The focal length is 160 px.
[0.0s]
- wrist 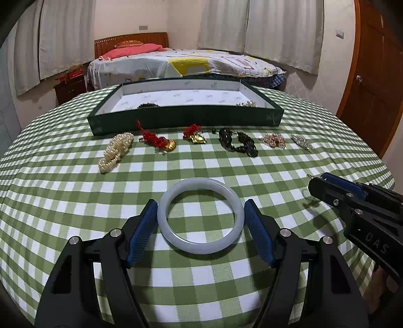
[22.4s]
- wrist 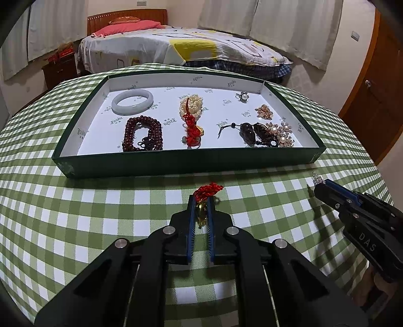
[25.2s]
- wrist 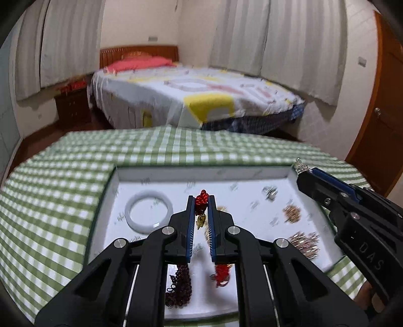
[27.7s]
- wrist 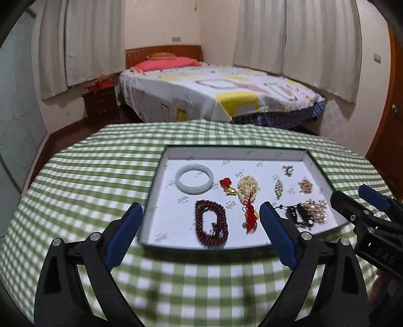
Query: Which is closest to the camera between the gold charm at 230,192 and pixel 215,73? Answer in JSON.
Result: {"result": "gold charm at 230,192"}
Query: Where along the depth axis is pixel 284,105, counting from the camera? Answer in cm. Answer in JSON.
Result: {"result_cm": 74.1}
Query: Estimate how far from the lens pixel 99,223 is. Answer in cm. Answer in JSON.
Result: {"result_cm": 20.0}
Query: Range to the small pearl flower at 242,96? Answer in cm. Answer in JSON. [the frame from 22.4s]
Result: {"result_cm": 26.3}
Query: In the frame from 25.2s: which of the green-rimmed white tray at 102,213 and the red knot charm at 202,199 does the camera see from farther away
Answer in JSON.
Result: {"result": "green-rimmed white tray"}
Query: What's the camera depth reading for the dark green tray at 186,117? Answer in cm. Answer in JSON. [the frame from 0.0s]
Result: {"result_cm": 22.1}
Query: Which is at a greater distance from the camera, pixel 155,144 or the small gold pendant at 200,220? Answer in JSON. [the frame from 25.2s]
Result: {"result": "pixel 155,144"}
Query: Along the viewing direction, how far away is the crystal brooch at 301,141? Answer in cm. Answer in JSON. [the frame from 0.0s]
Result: {"result_cm": 22.0}
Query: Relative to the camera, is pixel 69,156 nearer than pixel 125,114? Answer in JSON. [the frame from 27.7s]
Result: {"result": true}
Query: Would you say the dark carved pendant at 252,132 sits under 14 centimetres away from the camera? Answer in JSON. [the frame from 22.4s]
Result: {"result": false}
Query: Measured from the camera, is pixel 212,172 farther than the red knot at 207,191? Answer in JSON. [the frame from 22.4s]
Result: {"result": true}
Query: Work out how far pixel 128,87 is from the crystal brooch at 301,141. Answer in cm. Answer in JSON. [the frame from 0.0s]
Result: {"result_cm": 41.3}
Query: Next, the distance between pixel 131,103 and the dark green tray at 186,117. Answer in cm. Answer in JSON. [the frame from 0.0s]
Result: {"result_cm": 16.7}
